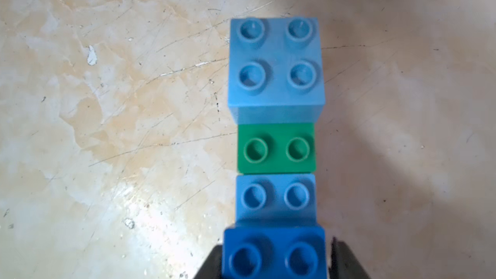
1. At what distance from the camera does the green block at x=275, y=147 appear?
9.9cm.
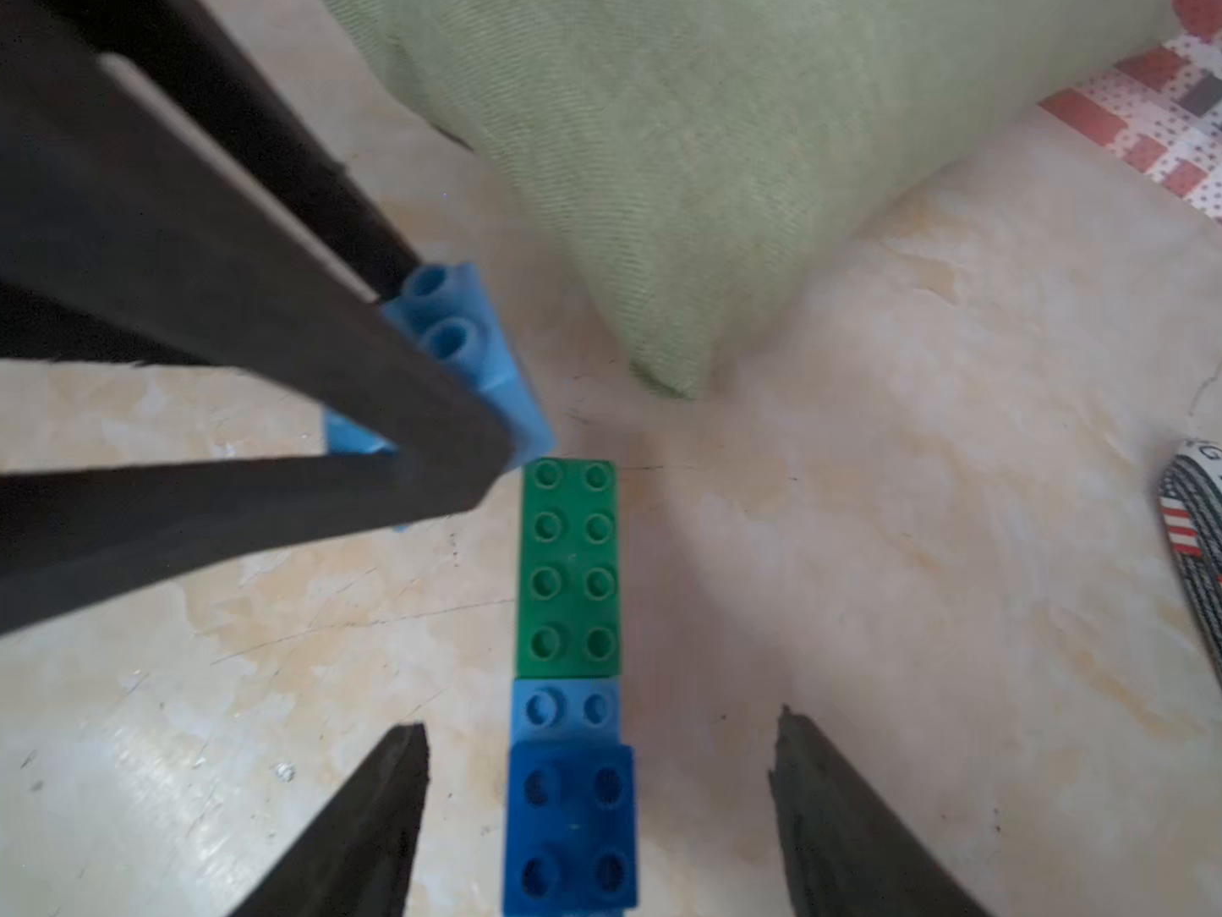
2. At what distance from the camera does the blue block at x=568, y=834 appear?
14.0cm.
